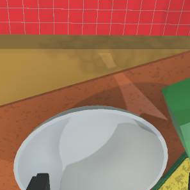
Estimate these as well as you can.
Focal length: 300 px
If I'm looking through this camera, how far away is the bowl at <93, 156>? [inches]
10.4 in.

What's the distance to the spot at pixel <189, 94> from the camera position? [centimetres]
21.7 cm.

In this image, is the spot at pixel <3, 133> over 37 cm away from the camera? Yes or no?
No.

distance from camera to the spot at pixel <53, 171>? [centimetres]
26.2 cm.

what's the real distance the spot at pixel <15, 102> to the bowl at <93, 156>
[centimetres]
8.4 cm.

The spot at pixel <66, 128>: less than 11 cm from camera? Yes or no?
No.

